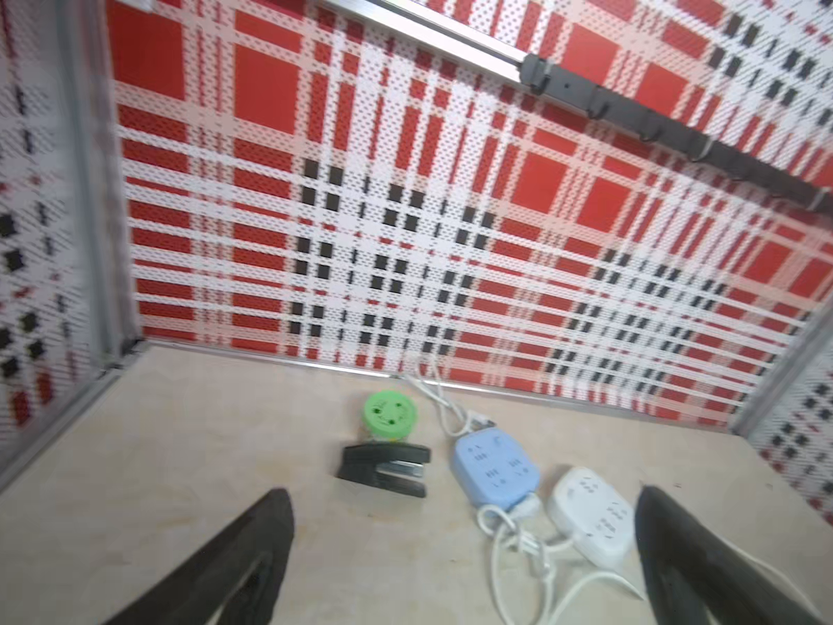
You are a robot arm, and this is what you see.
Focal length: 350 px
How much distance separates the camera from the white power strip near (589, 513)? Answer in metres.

approximately 0.44 m

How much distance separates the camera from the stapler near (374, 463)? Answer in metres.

approximately 0.40 m

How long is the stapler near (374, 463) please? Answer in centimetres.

approximately 9 cm

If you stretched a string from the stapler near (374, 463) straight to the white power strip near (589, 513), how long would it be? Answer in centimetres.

approximately 27 cm

